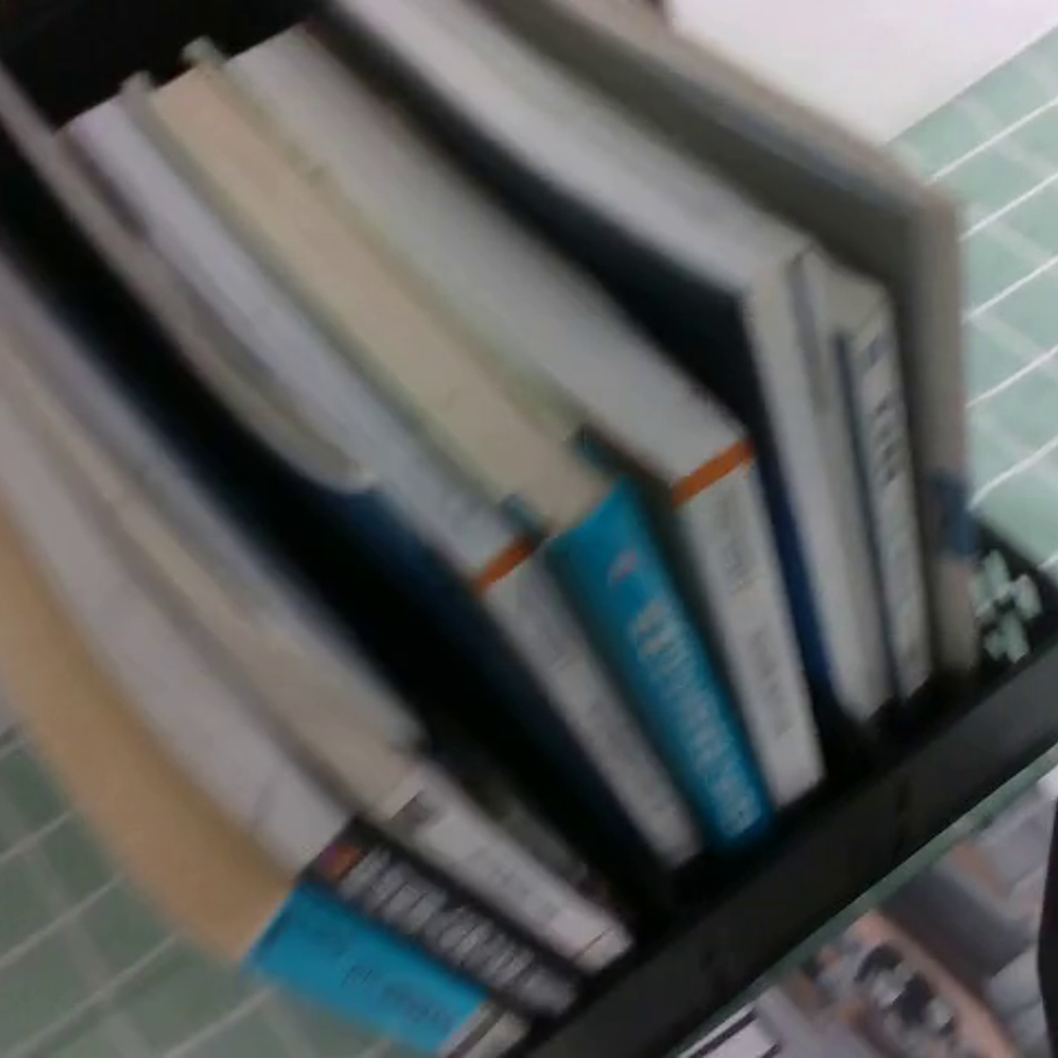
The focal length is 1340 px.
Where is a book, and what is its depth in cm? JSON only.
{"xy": [585, 516], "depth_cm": 25.2}
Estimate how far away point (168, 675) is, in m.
0.277
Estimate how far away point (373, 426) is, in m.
0.265
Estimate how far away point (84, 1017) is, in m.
0.505
